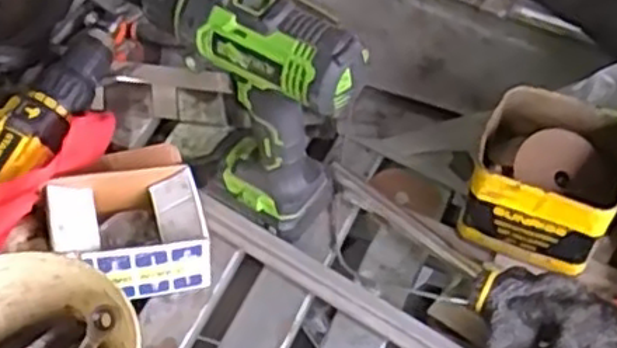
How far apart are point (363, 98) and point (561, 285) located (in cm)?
28.7

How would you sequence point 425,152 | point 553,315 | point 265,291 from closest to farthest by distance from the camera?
1. point 553,315
2. point 265,291
3. point 425,152

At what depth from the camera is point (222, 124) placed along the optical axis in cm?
86.1

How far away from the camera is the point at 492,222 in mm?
741

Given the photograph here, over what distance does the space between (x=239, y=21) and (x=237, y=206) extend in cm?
19.6

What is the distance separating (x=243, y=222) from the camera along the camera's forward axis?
0.754 m

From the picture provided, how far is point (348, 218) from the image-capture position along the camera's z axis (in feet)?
2.600

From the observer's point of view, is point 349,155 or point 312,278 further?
point 349,155

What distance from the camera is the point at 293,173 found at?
28.58 inches

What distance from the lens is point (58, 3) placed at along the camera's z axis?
90.4cm

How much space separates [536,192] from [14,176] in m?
0.433

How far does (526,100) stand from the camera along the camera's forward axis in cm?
77.0

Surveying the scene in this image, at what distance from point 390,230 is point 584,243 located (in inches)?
6.34

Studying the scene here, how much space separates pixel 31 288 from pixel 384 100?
405 mm

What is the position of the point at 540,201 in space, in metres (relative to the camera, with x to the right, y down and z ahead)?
(0.184, 0.023, 0.700)

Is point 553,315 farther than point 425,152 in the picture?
No

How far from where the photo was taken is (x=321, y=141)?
839 mm

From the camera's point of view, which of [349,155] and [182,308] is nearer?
[182,308]

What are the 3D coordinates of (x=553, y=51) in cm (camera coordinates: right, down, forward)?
(25.0, -12.5, 92.0)

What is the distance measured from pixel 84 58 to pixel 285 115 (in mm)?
216

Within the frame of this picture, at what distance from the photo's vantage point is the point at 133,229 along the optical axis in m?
0.730

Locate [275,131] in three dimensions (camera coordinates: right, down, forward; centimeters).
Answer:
(-2.7, -3.4, 69.1)

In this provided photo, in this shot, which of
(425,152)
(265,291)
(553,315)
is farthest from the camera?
(425,152)
